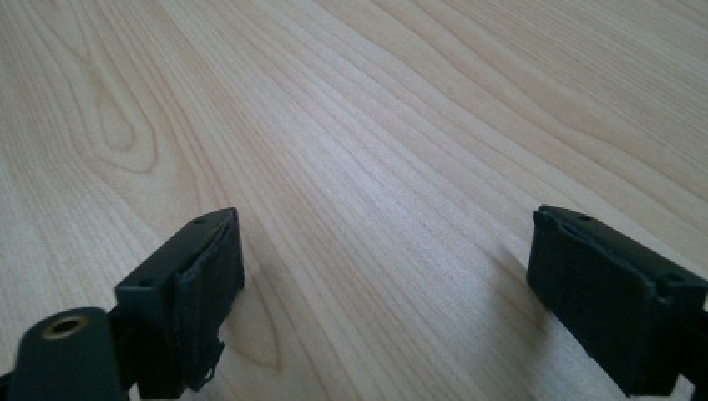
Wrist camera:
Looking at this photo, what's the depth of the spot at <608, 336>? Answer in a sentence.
I'd estimate 6.5 centimeters.
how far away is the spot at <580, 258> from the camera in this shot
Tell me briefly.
Maybe 7.0 centimeters.
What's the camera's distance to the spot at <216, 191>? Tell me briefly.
Depth: 11.5 centimeters.
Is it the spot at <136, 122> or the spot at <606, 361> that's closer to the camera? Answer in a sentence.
It looks like the spot at <606, 361> is nearer.
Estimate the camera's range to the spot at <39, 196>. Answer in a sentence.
The camera is 11.4 centimeters from the spot at <39, 196>.
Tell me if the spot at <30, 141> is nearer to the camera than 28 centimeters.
Yes
